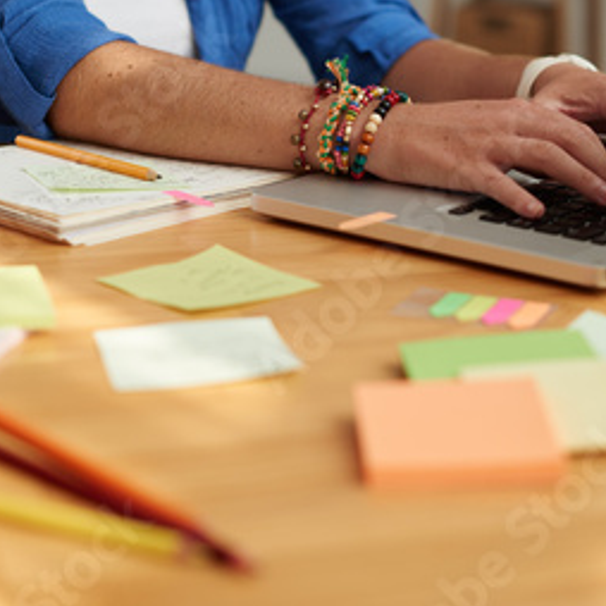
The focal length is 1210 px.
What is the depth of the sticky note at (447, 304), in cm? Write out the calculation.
Edges: (435, 317), (462, 292)
Actual span ~ 2.4 cm
Span in pixels = sqrt((462 - 435)**2 + (317 - 292)**2) = 37 px
Depth = focal length * actual span / span in pixels = 1210 * 2.4 / 37 = 78.5 cm
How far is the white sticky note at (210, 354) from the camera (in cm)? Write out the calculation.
Edges: (101, 362), (285, 343)
Actual span ~ 10.7 cm
Span in pixels = sqrt((285 - 101)**2 + (362 - 343)**2) = 185 px
Depth = focal length * actual span / span in pixels = 1210 * 10.7 / 185 = 70.0 cm
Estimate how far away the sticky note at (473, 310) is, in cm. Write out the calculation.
Edges: (454, 317), (497, 298)
Actual span ~ 3.0 cm
Span in pixels = sqrt((497 - 454)**2 + (317 - 298)**2) = 47 px
Depth = focal length * actual span / span in pixels = 1210 * 3.0 / 47 = 77.2 cm
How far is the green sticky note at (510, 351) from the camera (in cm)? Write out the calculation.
Edges: (401, 362), (590, 344)
Actual span ~ 10.7 cm
Span in pixels = sqrt((590 - 401)**2 + (362 - 344)**2) = 190 px
Depth = focal length * actual span / span in pixels = 1210 * 10.7 / 190 = 68.1 cm
